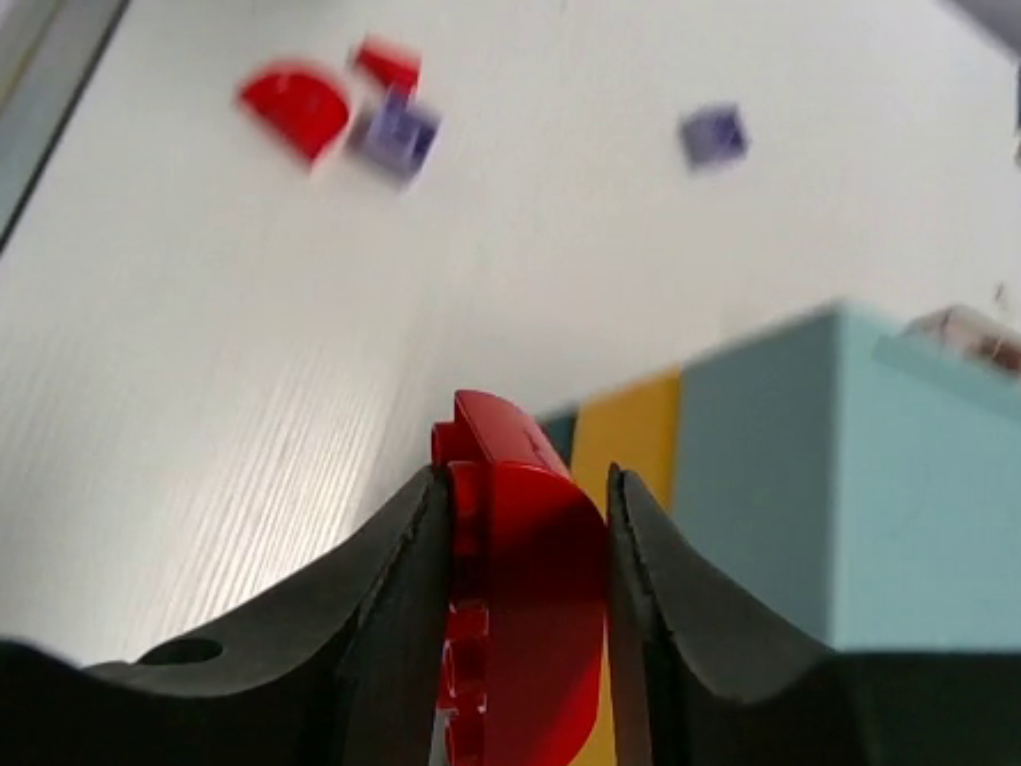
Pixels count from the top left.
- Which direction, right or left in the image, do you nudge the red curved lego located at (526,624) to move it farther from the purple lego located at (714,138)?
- left
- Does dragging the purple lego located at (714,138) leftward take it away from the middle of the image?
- no
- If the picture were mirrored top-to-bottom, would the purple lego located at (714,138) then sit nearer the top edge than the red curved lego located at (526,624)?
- no
